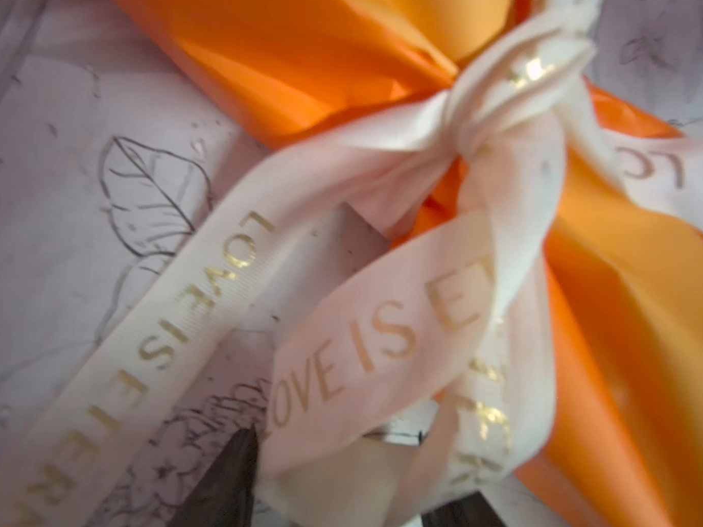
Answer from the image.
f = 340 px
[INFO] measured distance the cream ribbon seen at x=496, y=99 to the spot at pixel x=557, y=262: 0.033 meters
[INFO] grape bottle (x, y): can't see any grape bottle
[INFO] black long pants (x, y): black long pants not visible
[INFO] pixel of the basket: not in frame
